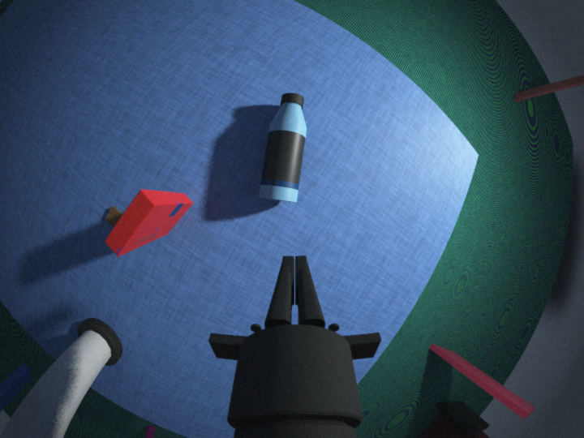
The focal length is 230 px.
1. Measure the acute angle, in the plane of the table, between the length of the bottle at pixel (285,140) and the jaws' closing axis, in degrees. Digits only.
82
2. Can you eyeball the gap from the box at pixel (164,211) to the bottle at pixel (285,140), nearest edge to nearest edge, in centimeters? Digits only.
9
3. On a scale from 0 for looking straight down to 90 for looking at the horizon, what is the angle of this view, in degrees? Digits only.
12
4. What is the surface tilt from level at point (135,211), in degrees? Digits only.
0
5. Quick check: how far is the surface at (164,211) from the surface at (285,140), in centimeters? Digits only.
15
